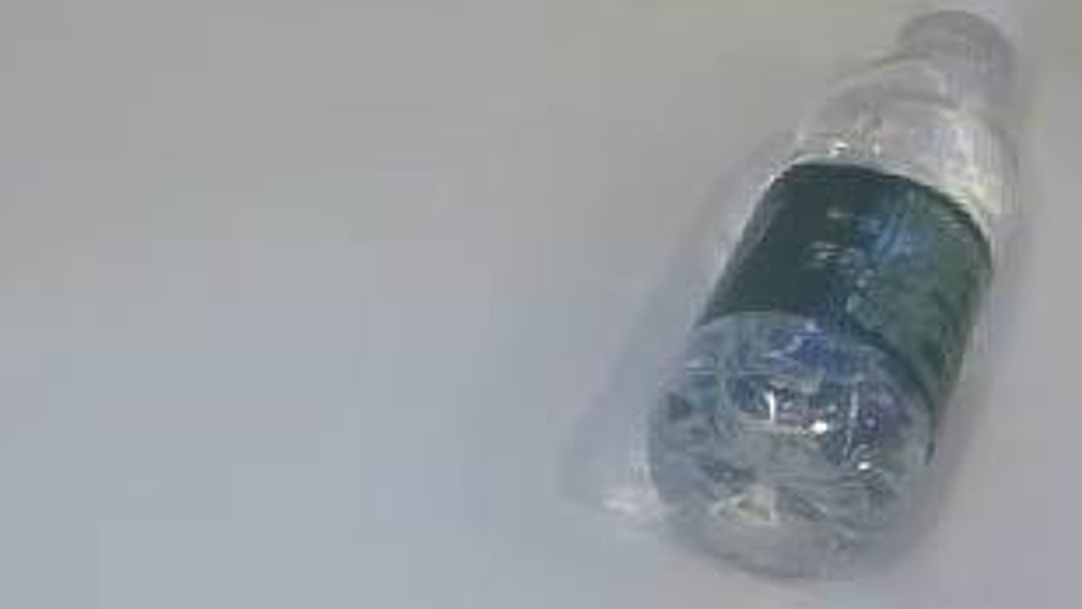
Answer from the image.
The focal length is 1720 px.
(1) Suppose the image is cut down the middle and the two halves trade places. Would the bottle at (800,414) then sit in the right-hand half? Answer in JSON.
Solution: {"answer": "no"}
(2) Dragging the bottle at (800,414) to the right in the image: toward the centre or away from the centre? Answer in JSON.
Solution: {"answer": "away from the centre"}
